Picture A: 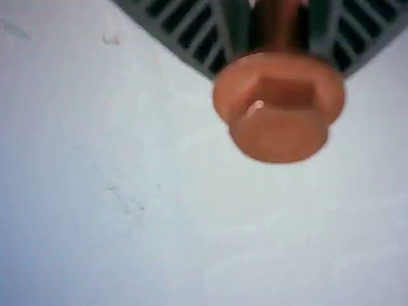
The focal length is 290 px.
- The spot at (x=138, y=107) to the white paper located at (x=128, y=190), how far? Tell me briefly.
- approx 8.1 cm
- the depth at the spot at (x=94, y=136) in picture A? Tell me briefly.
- It's roughly 27.1 cm from the lens.
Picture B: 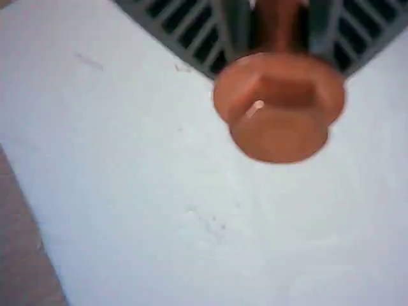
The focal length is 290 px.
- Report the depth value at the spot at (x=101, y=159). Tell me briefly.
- It's about 28.4 cm away.
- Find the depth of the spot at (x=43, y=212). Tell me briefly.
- The spot at (x=43, y=212) sits about 26.7 cm away.
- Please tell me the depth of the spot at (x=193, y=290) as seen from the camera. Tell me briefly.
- Somewhere near 30.1 cm.
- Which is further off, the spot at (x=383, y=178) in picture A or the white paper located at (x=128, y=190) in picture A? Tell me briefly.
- That's the spot at (x=383, y=178) in picture A.
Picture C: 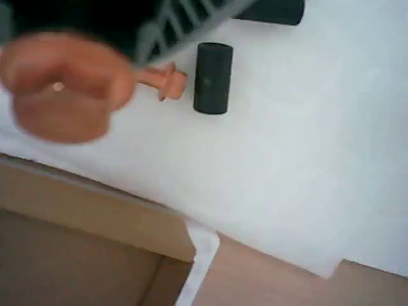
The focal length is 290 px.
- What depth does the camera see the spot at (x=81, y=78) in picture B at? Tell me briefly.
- 28.6 cm or so.
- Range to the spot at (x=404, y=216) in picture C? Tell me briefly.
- Roughly 27.5 cm.
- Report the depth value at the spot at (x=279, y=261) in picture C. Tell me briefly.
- Roughly 27.6 cm from the viewpoint.
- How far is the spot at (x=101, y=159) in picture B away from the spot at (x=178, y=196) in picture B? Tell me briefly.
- The distance is about 8.7 cm.
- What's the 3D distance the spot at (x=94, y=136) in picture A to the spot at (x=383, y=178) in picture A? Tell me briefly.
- It comes to 33.0 cm.
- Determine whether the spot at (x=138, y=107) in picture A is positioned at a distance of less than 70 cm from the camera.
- Yes
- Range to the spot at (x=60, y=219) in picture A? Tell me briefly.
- Depth: 26.5 cm.
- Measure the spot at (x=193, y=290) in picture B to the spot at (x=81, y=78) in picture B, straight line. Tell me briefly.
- My estimate is 24.2 cm.
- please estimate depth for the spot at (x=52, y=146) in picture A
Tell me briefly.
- Close to 26.3 cm.
